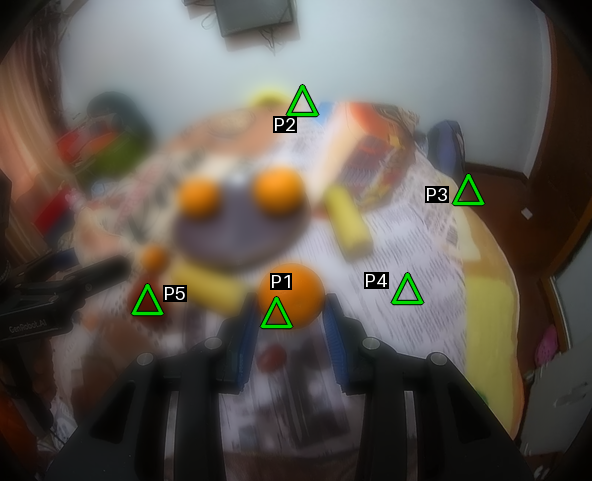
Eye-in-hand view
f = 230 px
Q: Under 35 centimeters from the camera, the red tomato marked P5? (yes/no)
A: yes
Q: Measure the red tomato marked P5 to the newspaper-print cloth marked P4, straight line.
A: about 27.1 centimeters
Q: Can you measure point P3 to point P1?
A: about 163.1 centimeters
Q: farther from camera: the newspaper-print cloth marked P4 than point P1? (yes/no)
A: yes
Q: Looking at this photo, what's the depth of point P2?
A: about 113.9 centimeters
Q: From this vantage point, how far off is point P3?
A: about 114.1 centimeters
